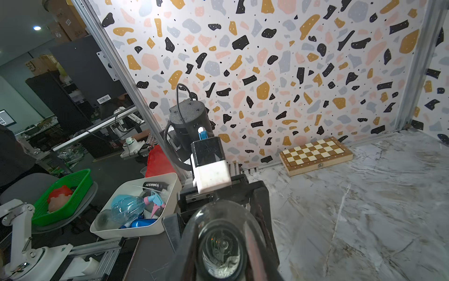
Q: Guess the length of the wooden chessboard box.
a) 11.3 cm b) 16.8 cm c) 7.7 cm d) 24.8 cm
A: d) 24.8 cm
Q: Which is nearer to us in this shot, the wooden chessboard box or the white bin at (127, 188)?
a) the wooden chessboard box b) the white bin
A: a) the wooden chessboard box
